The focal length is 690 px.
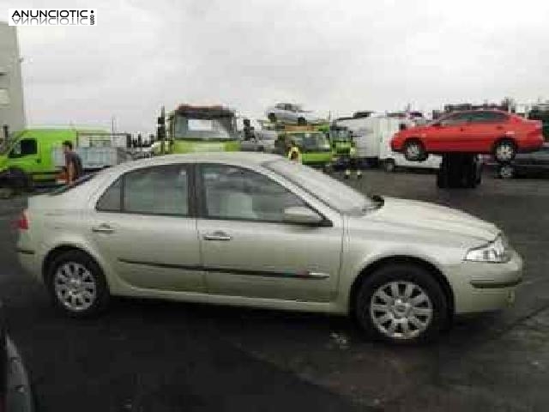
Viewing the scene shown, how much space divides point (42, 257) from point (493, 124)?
563 inches

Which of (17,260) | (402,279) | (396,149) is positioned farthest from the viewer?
(396,149)

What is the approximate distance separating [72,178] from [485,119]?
411 inches

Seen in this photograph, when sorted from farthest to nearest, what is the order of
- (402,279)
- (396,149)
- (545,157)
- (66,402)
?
(545,157) > (396,149) > (402,279) > (66,402)

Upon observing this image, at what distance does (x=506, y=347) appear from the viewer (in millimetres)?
5145

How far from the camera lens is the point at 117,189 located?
19.5 ft

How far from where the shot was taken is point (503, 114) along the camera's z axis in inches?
706

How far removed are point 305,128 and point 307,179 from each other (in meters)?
24.4

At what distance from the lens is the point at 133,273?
575 cm

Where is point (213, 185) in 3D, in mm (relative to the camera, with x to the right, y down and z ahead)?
(-500, -164, 5637)

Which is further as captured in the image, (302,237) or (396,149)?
(396,149)

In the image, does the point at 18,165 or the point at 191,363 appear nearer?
the point at 191,363

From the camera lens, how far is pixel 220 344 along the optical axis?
5.29 m

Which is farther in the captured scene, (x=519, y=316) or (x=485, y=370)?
(x=519, y=316)

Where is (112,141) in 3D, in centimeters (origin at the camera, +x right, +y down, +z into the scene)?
(-581, -233, 2481)

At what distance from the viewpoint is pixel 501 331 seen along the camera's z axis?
550cm

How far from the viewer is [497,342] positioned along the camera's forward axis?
17.3 ft

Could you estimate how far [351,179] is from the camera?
25.2 metres

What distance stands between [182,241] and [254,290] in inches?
27.6

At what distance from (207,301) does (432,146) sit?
13858 mm

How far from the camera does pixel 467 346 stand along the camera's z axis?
5.14 meters

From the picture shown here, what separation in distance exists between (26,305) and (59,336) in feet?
3.97

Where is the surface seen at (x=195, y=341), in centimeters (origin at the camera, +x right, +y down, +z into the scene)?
(-62, 105, 536)
